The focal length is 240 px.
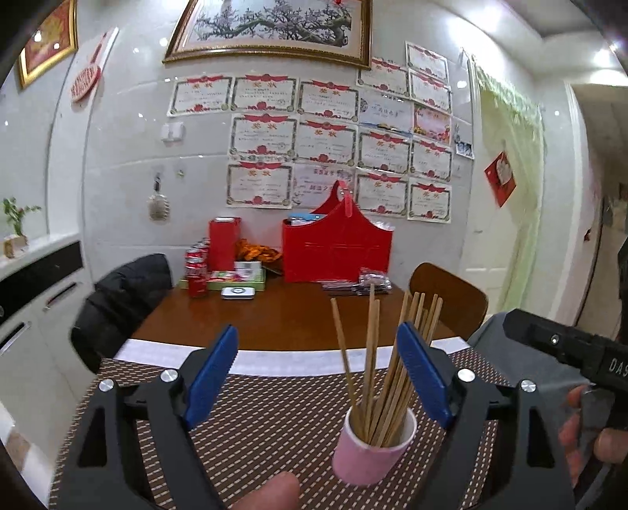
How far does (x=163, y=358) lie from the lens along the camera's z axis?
15.37 inches

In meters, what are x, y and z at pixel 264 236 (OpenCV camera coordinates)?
(-0.217, -0.108, 1.007)

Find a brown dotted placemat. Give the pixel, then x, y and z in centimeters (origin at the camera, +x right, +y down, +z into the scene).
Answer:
[255,432], at (-8.8, 24.9, 28.2)

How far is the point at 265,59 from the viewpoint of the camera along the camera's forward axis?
76.3 cm

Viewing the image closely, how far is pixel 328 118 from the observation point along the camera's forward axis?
0.902m

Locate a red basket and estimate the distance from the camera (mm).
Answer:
(334, 250), 864 mm

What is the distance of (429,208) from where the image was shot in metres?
1.108

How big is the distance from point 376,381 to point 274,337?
25.1 cm

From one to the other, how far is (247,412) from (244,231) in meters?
0.786

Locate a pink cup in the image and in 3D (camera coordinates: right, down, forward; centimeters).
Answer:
[368,450], at (5.1, 18.2, 17.7)

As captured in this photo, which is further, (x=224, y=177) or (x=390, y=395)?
(x=224, y=177)

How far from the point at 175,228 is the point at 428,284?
3.657 feet

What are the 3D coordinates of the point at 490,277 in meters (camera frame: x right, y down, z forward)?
(1.327, 0.114, 1.495)

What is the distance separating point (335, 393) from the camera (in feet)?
1.240

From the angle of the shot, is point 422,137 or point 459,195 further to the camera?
point 459,195

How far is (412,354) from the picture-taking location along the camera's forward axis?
9.7 cm

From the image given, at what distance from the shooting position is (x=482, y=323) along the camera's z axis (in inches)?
24.58

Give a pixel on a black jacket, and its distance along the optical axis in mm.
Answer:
(122,298), 502 mm

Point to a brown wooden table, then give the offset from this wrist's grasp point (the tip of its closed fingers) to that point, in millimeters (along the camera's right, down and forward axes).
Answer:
(283, 314), offset (-89, 106, 514)

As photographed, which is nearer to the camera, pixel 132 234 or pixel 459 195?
pixel 132 234

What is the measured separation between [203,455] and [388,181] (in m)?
1.135

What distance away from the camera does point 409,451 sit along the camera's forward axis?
25.3cm
